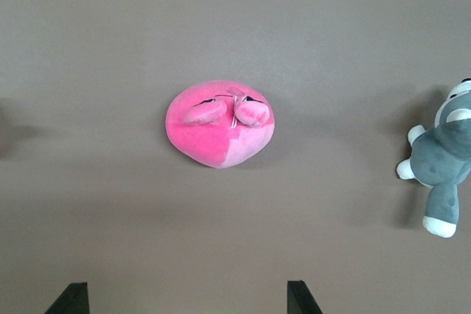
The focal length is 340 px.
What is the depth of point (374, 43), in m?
0.648
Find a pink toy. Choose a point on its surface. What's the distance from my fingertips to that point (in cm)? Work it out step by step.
Where the fingertips would meet: at (188, 286), depth ≈ 16.4 cm
Pink toy: at (219, 121), depth ≈ 51.6 cm
Ahead = object depth - fingertip depth = 51.6 - 16.4 = 35.2 cm
Right of the fingertips ≈ 2.4 cm
Down from the fingertips ≈ -12.5 cm
Straight-line distance = √(ahead² + right² + down²) = √(35.2² + 2.4² + (-12.5)²) = 37.4 cm
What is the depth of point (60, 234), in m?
0.705
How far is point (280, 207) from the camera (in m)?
0.702
